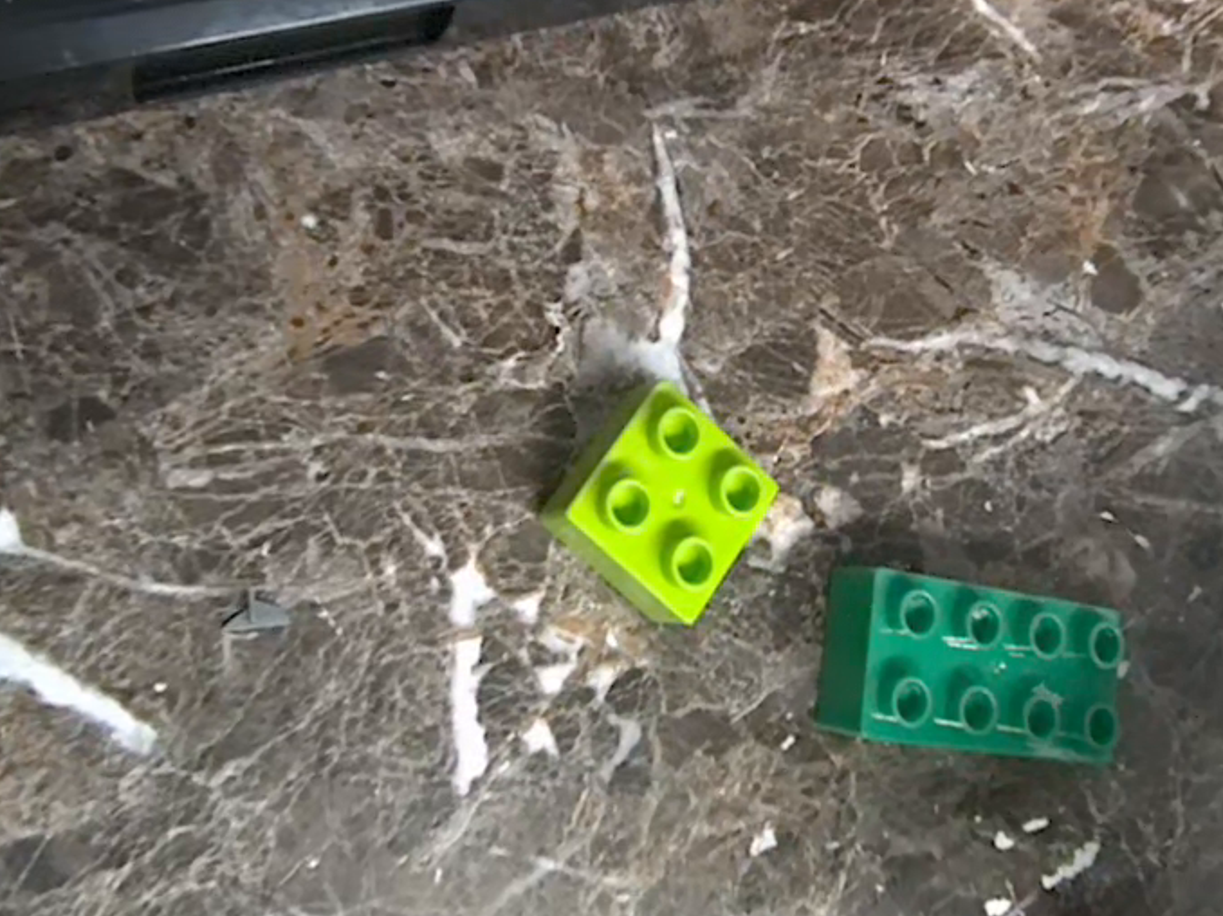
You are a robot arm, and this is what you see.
Q1. How much distance separates the camera from the lime square brick near <661, 505> (centimetres)? Digits only.
A1. 22.6

Q2. How wide is the lime square brick near <661, 505>, so I know how far to open the claw (centimetres)? Digits only.
A2. 3.5

